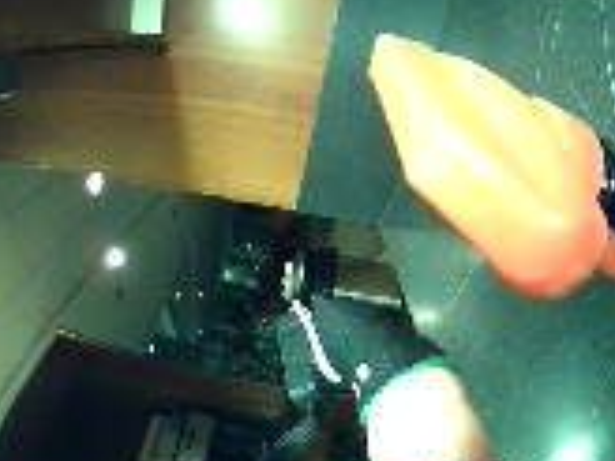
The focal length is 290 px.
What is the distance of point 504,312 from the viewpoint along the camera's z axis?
0.863ft

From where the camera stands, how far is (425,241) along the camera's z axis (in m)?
0.439

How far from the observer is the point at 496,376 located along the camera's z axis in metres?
0.249

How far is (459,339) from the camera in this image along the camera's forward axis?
0.322 m

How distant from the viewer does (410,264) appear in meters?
0.473

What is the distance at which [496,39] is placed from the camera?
0.953 ft

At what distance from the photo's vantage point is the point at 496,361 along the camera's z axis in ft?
0.840
